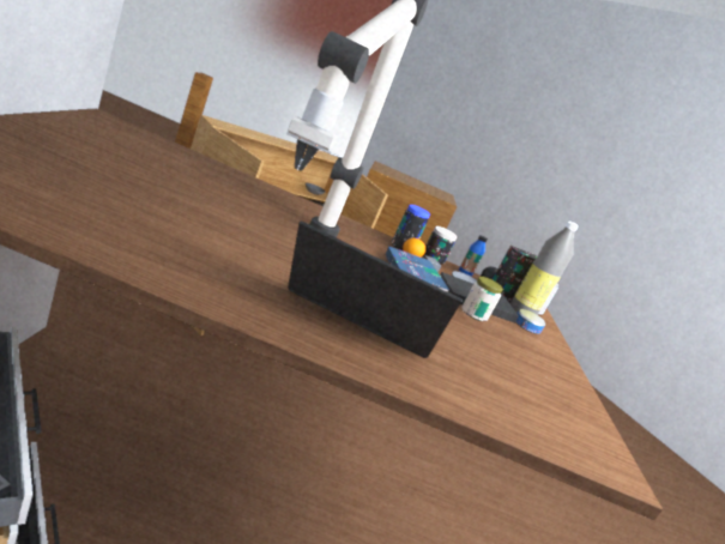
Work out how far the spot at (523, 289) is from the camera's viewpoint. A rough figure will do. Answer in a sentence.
From where the picture was taken, the spot at (523, 289) is about 1.7 metres away.

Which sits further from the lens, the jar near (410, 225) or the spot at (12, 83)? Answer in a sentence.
From the camera's viewpoint, the farther of the spot at (12, 83) and the jar near (410, 225) is the jar near (410, 225).

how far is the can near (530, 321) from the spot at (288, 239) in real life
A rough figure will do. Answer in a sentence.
The spot at (288, 239) and the can near (530, 321) are 0.7 metres apart.

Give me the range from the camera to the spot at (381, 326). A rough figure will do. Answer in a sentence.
The spot at (381, 326) sits 1.1 metres from the camera.

